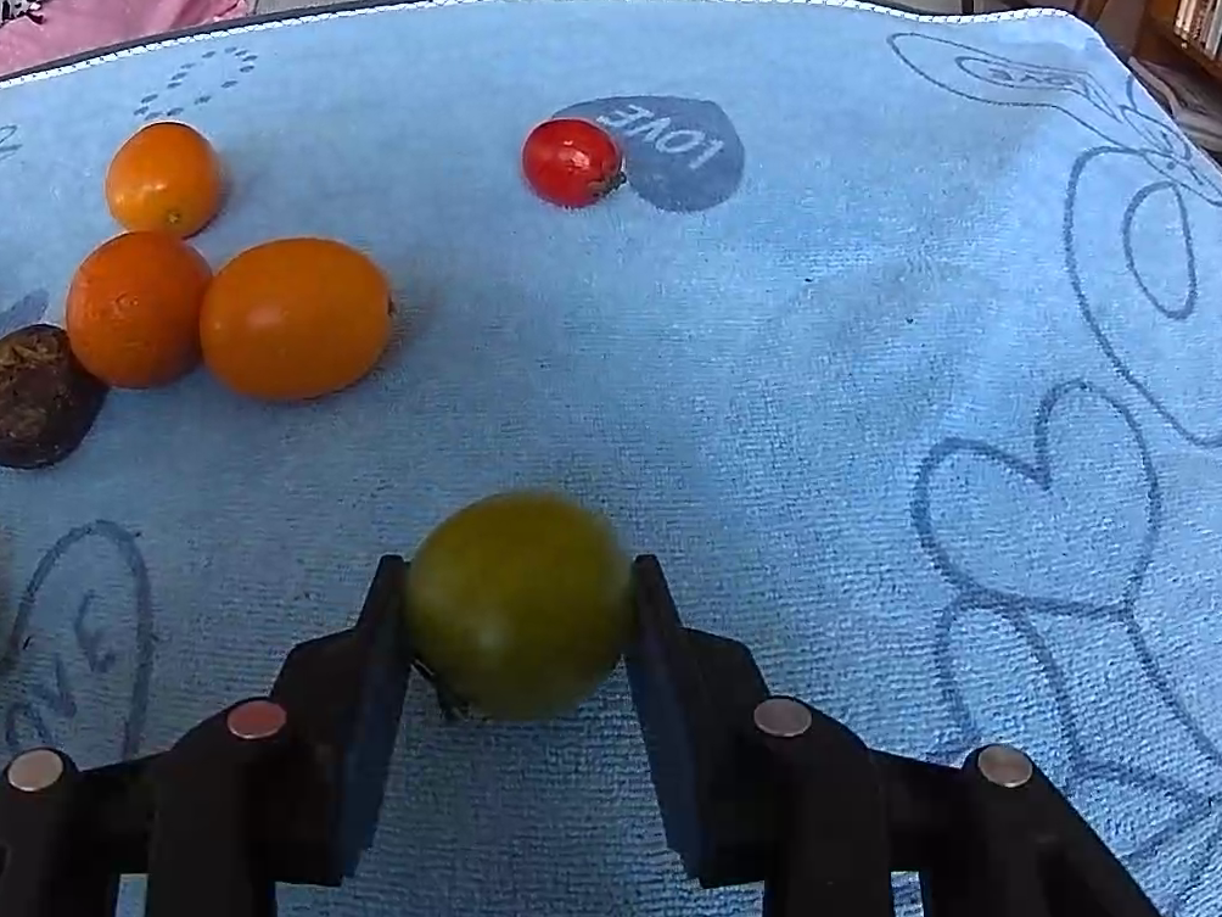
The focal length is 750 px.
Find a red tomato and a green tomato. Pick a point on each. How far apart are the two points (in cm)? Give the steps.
Red tomato: pixel (571, 162), depth ≈ 19.5 cm
Green tomato: pixel (517, 591), depth ≈ 9.7 cm
Difference in the image plane ≈ 8.9 cm
Depth difference = 19.5 − 9.7 = 9.8 cm
Total distance = √(difference in the image plane² + depth difference²) = √(8.9² + 9.8²) = 13.2 cm
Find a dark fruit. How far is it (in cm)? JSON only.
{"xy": [31, 403], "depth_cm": 15.0}
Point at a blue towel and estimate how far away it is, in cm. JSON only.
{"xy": [963, 403], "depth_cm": 15.1}
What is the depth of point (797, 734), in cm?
7.0
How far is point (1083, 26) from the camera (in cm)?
30.1
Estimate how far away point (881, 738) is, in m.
0.108
